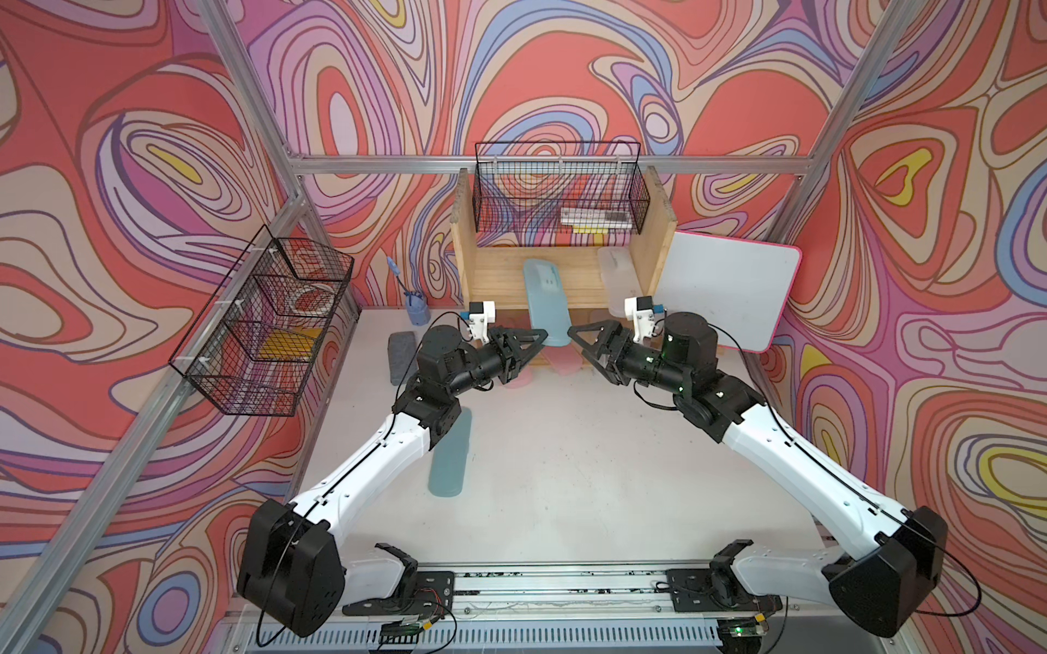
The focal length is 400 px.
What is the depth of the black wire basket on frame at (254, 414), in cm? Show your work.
True size ~ 13.0 cm
Edges: (216, 412), (293, 415)
Size in pixels = sqrt((293 - 216)**2 + (415 - 412)**2) = 77 px
Depth = focal length * true size / size in pixels = 400 * 13.0 / 77 = 67.5 cm
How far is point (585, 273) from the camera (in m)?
0.90
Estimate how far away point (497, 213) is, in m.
1.04
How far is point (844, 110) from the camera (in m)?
0.82
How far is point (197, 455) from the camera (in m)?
0.68
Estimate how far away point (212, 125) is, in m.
0.71
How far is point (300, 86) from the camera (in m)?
0.80
